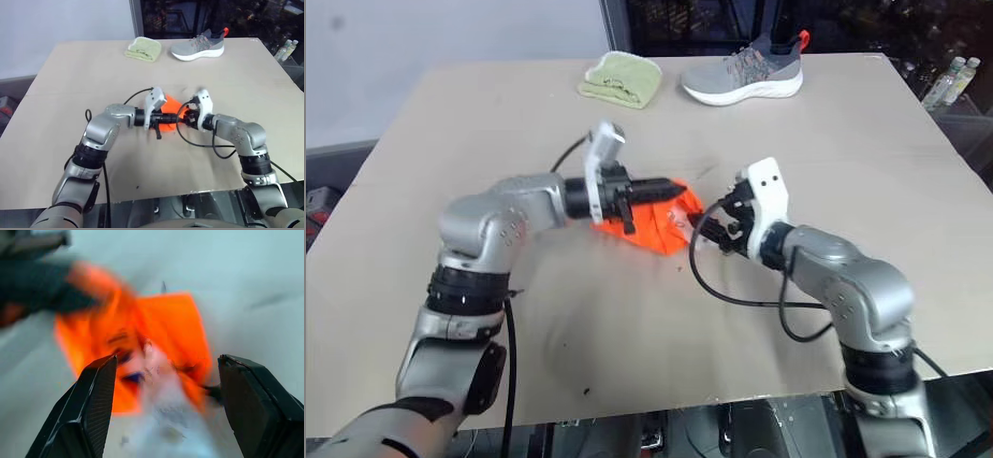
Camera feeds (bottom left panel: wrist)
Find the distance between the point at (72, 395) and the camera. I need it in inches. Approximately 2.6 inches.
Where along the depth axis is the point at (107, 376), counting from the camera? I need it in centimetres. Somewhere near 8.6 centimetres.
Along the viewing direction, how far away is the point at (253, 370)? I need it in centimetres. About 7.3 centimetres.
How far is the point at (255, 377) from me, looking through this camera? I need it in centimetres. I'd estimate 7.0 centimetres.
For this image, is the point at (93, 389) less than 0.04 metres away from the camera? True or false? False
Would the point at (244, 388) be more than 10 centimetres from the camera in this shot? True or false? False
